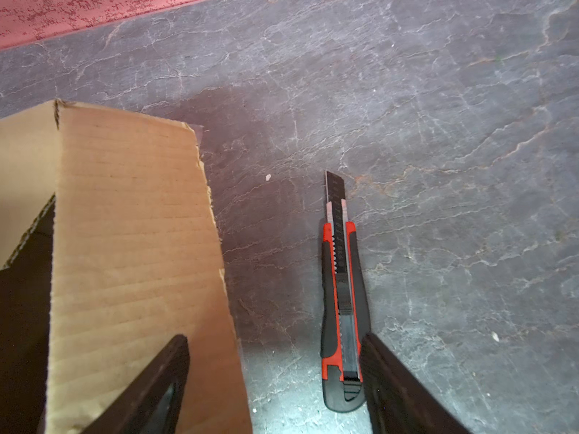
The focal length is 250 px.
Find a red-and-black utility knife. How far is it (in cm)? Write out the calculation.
Location: (346, 314)
Endpoints: (323, 291), (365, 292)
Size in pixels = √((365 - 323)² + (292 - 291)²) = 42 px
Physical size ≈ 3.4 cm
Depth = focal length · physical size / size in pixels = 250 · 3.4 / 42 = 20.2 cm
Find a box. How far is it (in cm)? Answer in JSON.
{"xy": [109, 163], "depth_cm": 11.1}
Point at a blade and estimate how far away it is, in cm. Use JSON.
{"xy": [336, 210], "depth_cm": 23.6}
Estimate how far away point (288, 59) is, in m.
0.31
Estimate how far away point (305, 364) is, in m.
0.21
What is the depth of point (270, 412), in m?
0.21
